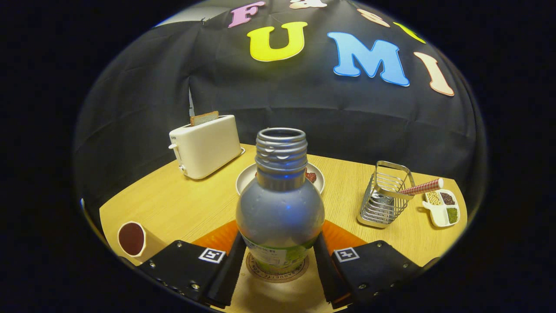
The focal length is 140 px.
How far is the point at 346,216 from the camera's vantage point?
228 millimetres

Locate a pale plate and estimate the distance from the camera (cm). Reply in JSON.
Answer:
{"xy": [248, 176], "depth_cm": 36.5}

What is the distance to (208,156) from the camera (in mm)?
396

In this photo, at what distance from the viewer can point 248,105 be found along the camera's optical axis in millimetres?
636

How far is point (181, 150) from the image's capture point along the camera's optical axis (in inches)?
13.14

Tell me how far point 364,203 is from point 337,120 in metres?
0.394

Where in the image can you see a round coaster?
(279,273)

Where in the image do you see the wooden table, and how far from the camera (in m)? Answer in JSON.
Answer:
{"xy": [173, 204], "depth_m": 0.284}

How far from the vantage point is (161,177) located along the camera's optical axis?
420mm

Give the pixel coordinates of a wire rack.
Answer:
(384, 200)

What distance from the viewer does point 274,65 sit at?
482mm

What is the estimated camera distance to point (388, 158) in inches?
17.92

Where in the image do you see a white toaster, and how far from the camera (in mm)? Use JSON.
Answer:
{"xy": [206, 148], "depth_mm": 385}

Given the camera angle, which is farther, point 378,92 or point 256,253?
point 378,92

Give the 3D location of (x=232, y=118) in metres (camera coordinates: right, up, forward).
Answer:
(-0.169, 0.170, 0.448)

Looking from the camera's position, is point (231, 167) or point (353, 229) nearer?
point (353, 229)

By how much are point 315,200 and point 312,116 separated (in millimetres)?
512

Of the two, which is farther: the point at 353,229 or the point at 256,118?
the point at 256,118

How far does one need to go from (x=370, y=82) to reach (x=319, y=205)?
0.548m

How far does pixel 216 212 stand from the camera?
0.869 feet

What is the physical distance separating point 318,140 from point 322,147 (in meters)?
0.039

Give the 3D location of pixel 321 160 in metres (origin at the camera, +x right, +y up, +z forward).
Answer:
(0.126, 0.006, 0.445)

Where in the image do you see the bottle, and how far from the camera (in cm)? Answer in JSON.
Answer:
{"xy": [280, 208], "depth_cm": 7.6}
